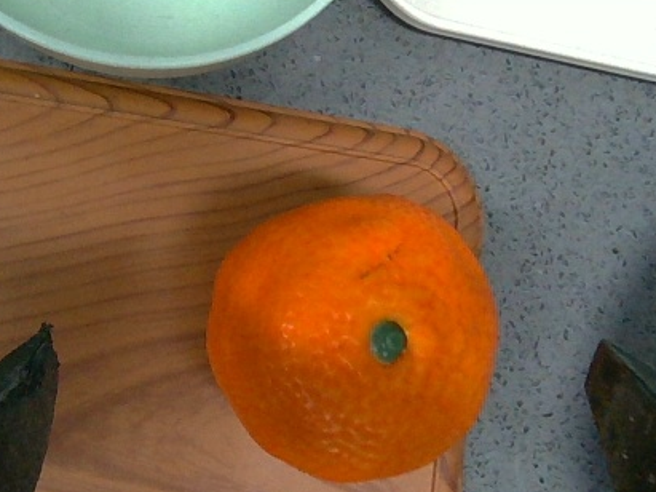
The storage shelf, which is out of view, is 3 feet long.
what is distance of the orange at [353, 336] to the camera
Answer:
The camera is 14 centimeters from the orange at [353, 336].
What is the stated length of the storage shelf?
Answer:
3 feet
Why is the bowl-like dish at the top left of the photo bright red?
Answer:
The dish at the top left is not bright red; it is pale green.
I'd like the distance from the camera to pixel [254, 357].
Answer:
It's about 14 centimeters away.
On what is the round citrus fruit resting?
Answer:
On the wooden tray
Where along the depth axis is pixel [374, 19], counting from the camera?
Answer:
Pixel [374, 19] sits about 23 centimeters away.
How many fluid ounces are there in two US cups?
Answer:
There are 16 US fluid ounces in two US cups.
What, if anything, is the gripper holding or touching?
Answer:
Nothing
